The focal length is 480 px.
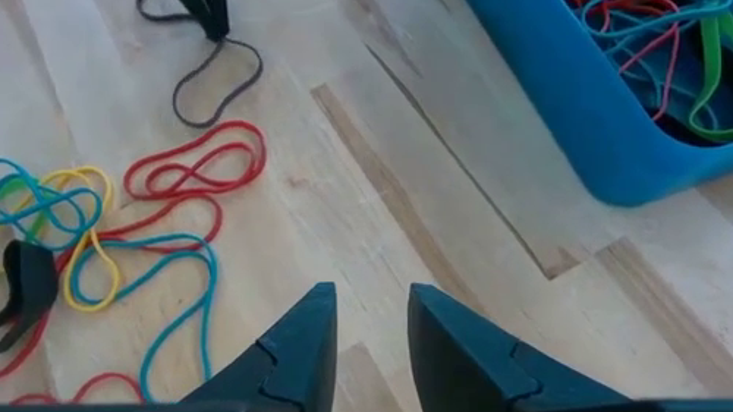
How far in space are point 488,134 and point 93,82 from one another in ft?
0.77

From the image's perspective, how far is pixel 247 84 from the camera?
0.28m

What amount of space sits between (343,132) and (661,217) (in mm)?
161

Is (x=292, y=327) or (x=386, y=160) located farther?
(x=386, y=160)

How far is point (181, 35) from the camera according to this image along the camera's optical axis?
0.970ft

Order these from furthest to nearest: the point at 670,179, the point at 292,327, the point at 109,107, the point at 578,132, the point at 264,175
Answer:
the point at 109,107, the point at 264,175, the point at 578,132, the point at 670,179, the point at 292,327

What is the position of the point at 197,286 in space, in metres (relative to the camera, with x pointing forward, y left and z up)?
(0.226, 0.082, -0.039)

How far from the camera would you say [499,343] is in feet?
0.25

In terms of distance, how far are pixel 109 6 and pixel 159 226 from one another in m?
0.17

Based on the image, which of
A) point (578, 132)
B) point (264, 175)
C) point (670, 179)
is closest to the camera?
point (670, 179)

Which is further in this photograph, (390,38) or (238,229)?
(390,38)

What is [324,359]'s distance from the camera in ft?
0.24

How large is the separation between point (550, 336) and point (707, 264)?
8.0 centimetres

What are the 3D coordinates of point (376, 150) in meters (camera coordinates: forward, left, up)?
(0.256, -0.005, 0.029)

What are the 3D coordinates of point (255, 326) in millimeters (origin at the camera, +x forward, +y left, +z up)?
(217, 51, -56)

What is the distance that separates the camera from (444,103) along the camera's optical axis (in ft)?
0.88

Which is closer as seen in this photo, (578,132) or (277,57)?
(578,132)

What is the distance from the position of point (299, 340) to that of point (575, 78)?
0.617 feet

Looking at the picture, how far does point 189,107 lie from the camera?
271mm

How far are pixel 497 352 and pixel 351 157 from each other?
19.0 centimetres

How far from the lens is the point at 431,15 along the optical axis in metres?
0.29

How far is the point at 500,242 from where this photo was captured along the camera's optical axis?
0.23 metres

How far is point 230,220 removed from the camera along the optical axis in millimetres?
241
